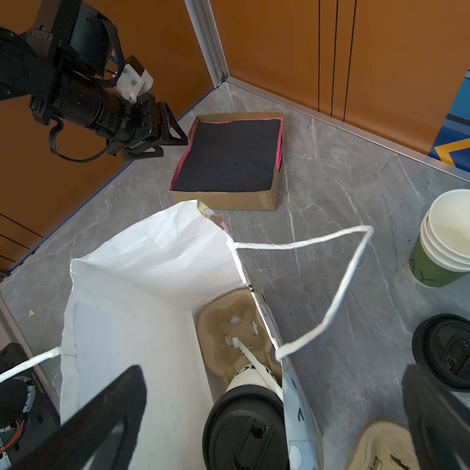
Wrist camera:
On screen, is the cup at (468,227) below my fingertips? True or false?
False.

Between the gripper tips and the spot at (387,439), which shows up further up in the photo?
The gripper tips are further up in the photo.

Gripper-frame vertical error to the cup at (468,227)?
In the gripper frame, the vertical correction needed to align with the cup at (468,227) is 5.0 cm down.

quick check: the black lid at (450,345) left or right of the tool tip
It's right for the black lid at (450,345).

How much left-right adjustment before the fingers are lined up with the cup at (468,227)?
Should be 22.8 cm right.

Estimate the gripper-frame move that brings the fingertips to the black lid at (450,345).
It's 22.7 cm right, 19.0 cm down and 18.2 cm forward in the gripper's frame.

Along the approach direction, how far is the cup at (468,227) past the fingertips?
The cup at (468,227): 21.9 cm.

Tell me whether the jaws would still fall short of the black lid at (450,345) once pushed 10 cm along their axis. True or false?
True

